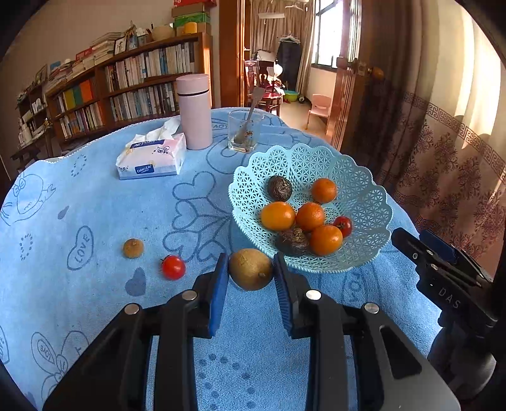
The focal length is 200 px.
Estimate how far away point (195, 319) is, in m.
0.066
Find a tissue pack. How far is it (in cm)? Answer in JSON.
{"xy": [151, 156], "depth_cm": 29.8}
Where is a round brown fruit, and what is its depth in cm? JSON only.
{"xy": [250, 269], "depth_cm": 10.9}
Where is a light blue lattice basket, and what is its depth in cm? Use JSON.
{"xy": [363, 177], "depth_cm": 26.0}
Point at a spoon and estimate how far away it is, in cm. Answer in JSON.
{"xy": [256, 96], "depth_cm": 37.3}
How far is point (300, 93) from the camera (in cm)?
386.9
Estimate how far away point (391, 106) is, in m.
0.677
